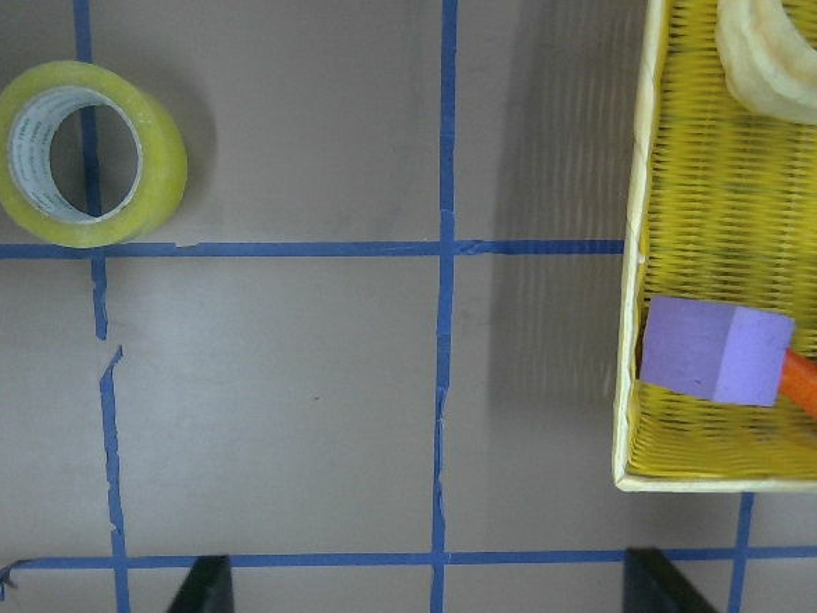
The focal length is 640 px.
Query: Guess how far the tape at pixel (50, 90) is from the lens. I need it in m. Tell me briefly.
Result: About 0.384 m.
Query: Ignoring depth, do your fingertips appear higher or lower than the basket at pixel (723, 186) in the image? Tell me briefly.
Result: The fingertips are lower in the image.
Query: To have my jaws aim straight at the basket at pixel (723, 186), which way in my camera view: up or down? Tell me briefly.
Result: Up, in its own frame.
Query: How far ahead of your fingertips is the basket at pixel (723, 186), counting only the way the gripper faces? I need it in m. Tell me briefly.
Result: I'd say 0.295 m.
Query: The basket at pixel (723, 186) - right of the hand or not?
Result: Yes.
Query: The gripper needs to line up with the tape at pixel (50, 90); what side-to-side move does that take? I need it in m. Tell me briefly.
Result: Roughly 0.209 m left.
